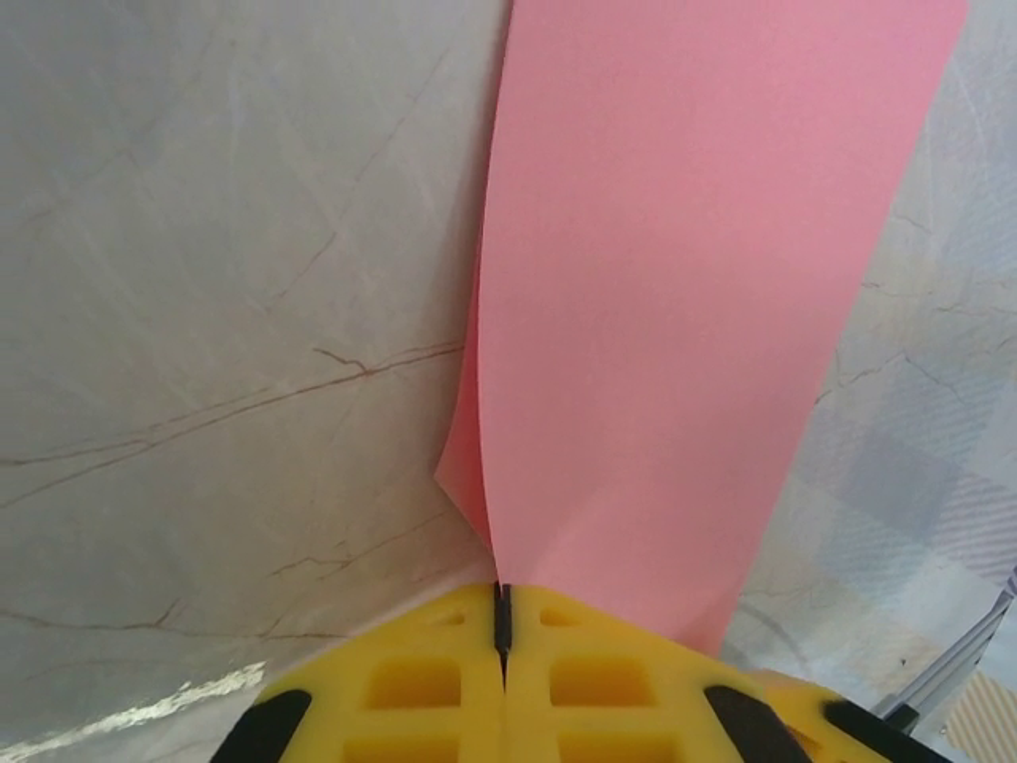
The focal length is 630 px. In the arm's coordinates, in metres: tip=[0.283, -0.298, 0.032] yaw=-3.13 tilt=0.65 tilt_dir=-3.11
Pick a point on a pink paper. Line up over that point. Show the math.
Pink paper: pixel (699, 286)
Spot straight below the gripper: (454, 569)
Error right in the picture ≈ 0.051 m
Error up in the picture ≈ 0.039 m
Picture right, in the arm's axes = (cos(yaw), sin(yaw)) = (cos(-3.13), sin(-3.13)) = (-1.000, -0.012)
Picture up, in the arm's axes = (-sin(yaw), cos(yaw)) = (0.012, -1.000)
Move = error right × picture right + error up × picture up = 0.051 × (-1.000, -0.012) + 0.039 × (0.012, -1.000) = (-0.051, -0.040) m
Target = tip + move = (0.283, -0.298) + (-0.051, -0.040) = (0.232, -0.338) m
Distance to move = √((-0.051)² + (-0.040)²) = 0.065 m
Lined up before moving (within 0.02 m)? 0.065 ≥ 0.02, so no
